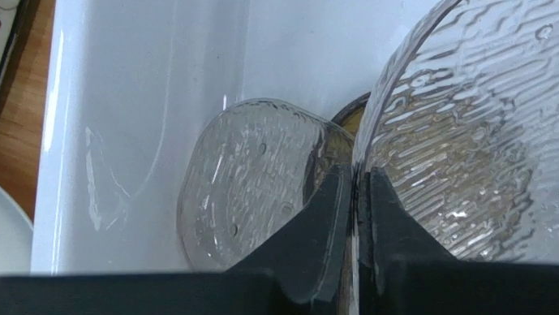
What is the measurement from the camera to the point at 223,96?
38.1cm

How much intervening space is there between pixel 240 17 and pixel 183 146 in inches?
4.05

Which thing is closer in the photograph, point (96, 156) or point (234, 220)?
point (96, 156)

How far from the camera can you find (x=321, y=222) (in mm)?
100

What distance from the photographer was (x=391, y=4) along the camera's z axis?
1.232 ft

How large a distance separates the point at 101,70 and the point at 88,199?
0.064 metres

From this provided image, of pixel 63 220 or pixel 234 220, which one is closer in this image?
pixel 63 220

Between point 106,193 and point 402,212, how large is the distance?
0.217 metres

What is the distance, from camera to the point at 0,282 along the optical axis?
1.49 inches

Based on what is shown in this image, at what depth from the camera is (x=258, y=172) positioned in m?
0.304

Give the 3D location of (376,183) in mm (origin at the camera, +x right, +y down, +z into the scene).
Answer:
(23, 6, 124)

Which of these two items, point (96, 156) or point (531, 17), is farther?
point (96, 156)

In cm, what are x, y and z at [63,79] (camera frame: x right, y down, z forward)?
(-9.7, -3.6, 25.2)

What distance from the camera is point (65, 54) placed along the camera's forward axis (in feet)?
0.824

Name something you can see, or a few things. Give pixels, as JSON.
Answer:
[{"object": "clear glass plate", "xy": [518, 93]}]

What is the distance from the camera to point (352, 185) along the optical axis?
0.125 metres

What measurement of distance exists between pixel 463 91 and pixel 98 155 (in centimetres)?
19.1

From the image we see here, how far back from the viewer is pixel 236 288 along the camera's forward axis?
0.118 feet
